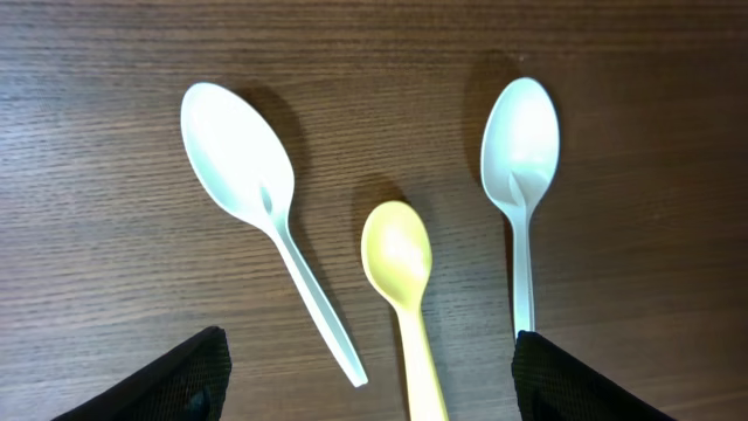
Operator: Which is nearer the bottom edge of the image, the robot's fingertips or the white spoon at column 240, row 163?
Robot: the robot's fingertips
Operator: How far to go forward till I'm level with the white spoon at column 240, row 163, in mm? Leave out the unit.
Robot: 78
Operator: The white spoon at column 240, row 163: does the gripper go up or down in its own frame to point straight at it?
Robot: up
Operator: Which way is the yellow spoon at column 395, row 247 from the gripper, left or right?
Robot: right
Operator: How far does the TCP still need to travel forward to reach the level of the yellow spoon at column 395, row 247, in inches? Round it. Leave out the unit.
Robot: 3
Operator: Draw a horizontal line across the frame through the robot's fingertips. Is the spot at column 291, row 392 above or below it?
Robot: below
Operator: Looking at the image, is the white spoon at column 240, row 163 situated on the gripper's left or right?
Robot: left
